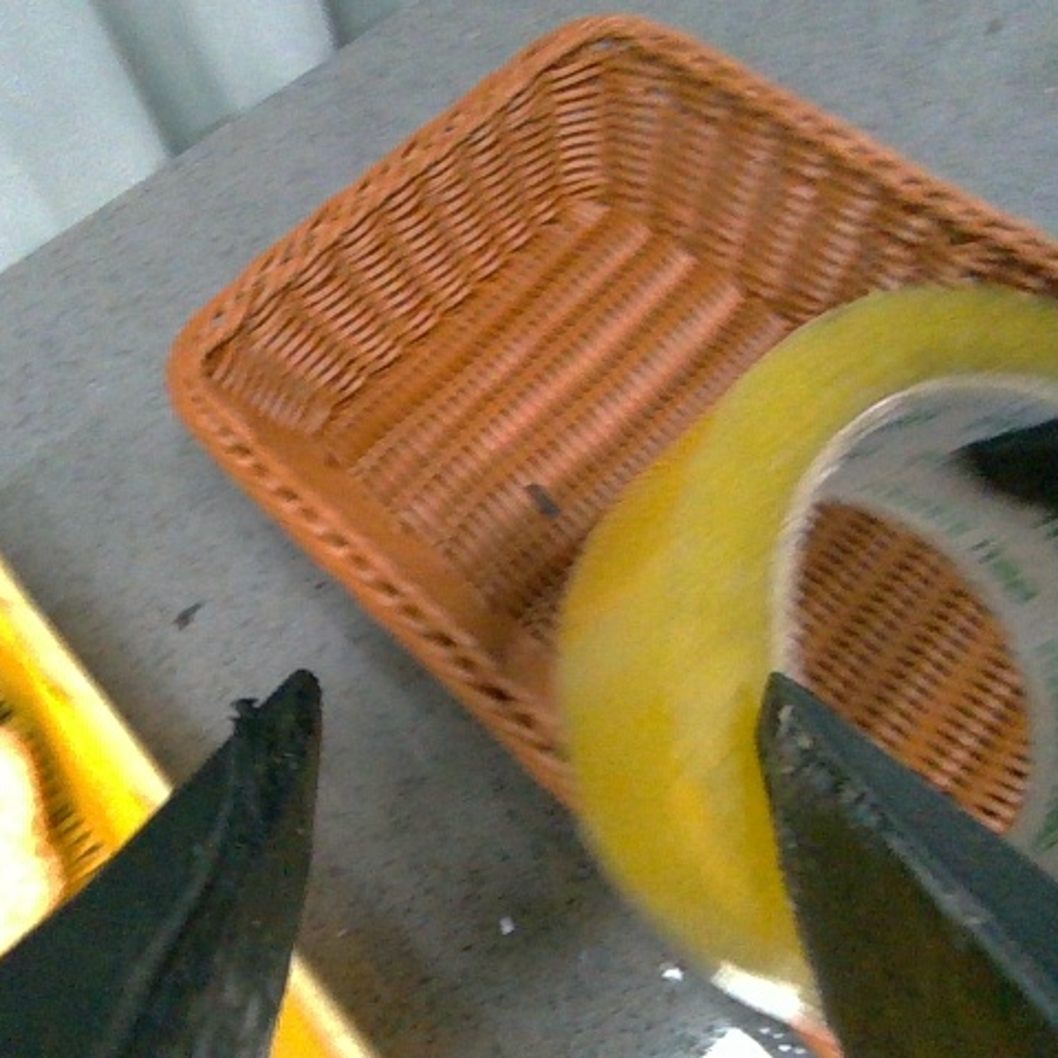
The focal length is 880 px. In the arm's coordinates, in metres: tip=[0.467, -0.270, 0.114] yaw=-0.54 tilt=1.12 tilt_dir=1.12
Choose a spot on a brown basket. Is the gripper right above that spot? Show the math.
Brown basket: pixel (437, 380)
Spot straight below the gripper: (570, 963)
Gap right in the image ~ -0.038 m
Gap up in the image ~ 0.205 m
Image right, in the arm's axes = (cos(yaw), sin(yaw)) = (cos(-0.54), sin(-0.54)) = (0.858, -0.514)
Image up, in the arm's axes = (-sin(yaw), cos(yaw)) = (0.514, 0.858)
Move = gap right * image right + gap up * image up = -0.038 * (0.858, -0.514) + 0.205 * (0.514, 0.858) = (0.073, 0.195) m
New position = tip + move = (0.467, -0.270) + (0.073, 0.195) = (0.540, -0.075) m
Length of the move = sqrt(0.073**2 + 0.195**2) = 0.208 m
Lined up (within 0.02 m)? 0.208 >= 0.02, so no
